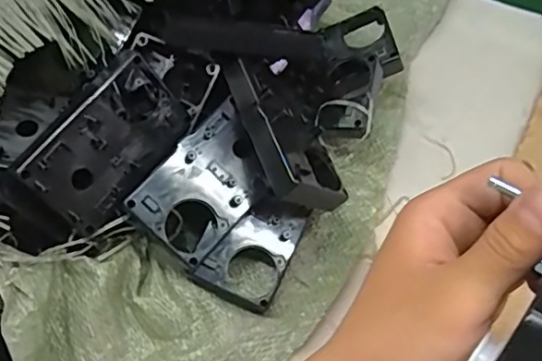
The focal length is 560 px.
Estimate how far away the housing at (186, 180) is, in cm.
35.2
